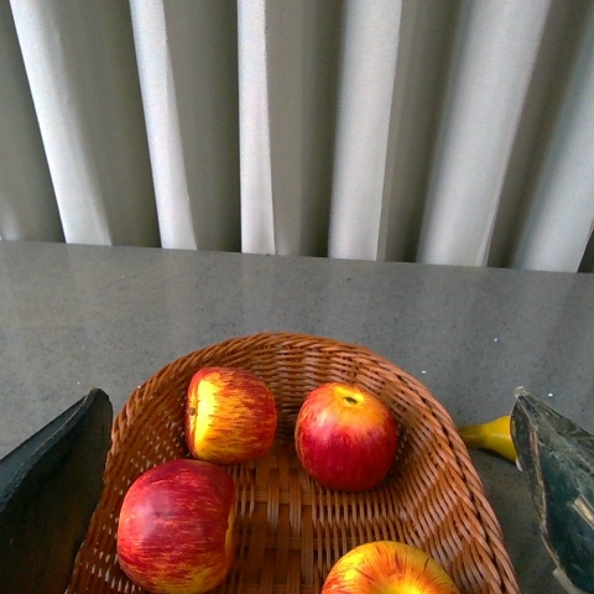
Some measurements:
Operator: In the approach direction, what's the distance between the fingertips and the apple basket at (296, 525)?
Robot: About 13.1 centimeters.
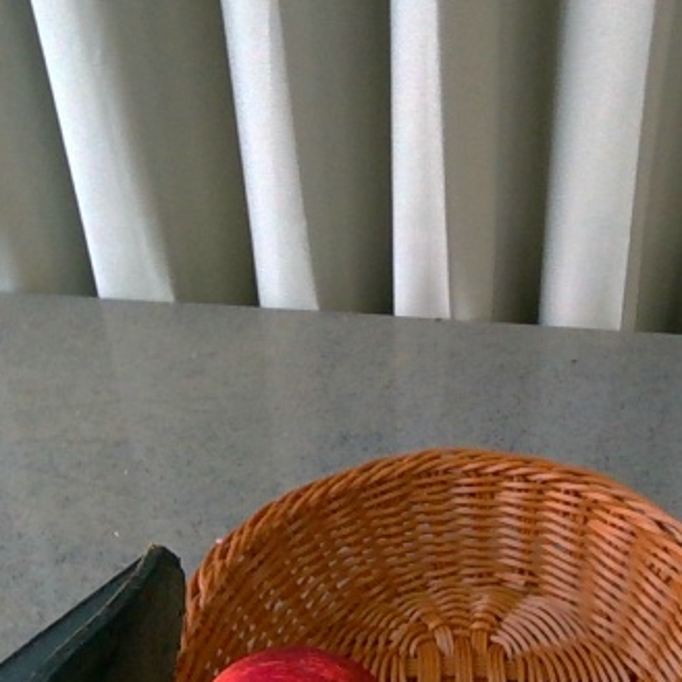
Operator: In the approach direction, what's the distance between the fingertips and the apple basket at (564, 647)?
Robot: About 19.7 centimeters.
